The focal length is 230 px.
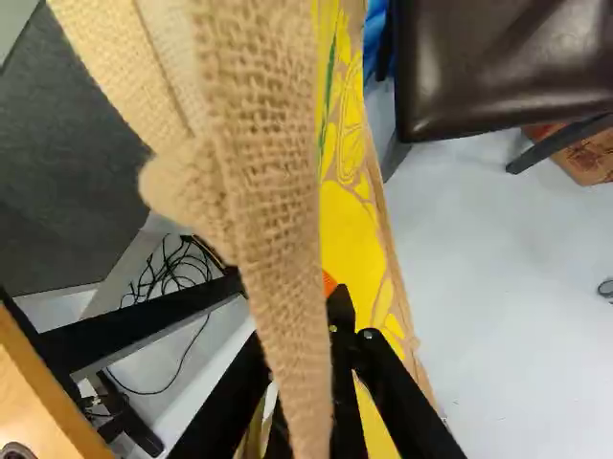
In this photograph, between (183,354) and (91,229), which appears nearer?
(91,229)

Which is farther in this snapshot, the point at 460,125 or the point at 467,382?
the point at 467,382

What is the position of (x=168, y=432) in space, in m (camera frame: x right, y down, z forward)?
(-0.655, 0.873, 1.022)

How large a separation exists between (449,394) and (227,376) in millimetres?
1009

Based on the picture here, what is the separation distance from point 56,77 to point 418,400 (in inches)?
28.64

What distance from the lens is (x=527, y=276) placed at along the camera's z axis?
0.77 metres

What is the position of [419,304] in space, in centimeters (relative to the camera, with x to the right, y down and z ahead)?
(38.0, 23.7, 83.1)

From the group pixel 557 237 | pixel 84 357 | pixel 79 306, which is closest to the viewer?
pixel 84 357

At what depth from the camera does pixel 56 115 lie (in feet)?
1.51

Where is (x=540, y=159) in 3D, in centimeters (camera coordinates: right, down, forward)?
(63.5, -22.4, 62.9)

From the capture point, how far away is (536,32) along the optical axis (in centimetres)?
38.8

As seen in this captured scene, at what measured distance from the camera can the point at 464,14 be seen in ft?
1.33

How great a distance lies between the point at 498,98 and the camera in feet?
1.33

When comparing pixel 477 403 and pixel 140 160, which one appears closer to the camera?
pixel 140 160

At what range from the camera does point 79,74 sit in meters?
0.44

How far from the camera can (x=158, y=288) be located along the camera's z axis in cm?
102.4

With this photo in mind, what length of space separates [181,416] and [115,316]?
2.953 ft

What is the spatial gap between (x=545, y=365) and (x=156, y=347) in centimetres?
151.9

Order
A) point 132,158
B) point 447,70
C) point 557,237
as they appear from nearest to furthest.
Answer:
point 447,70 < point 132,158 < point 557,237

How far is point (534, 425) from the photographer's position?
76.3cm

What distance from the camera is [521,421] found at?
77.1 cm

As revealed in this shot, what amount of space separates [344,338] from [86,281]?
3.687ft

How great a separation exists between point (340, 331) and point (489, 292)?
898 millimetres
